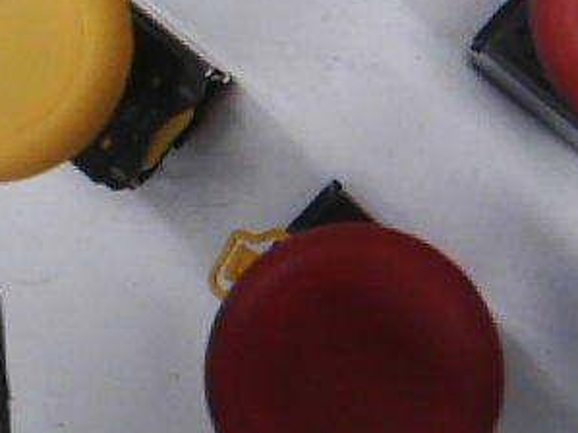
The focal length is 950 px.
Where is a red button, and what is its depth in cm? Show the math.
Position in the image: (352, 366)
Endpoints: (207, 375), (501, 375)
Span in the image = 501 − 207 = 294 px
True span ≈ 3.8 cm
Distance from the camera = focal length × true span ÷ span in the image = 950 × 3.8 ÷ 294 = 12.3 cm
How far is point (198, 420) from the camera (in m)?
0.197
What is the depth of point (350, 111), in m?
0.197
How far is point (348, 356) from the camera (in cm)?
12.1
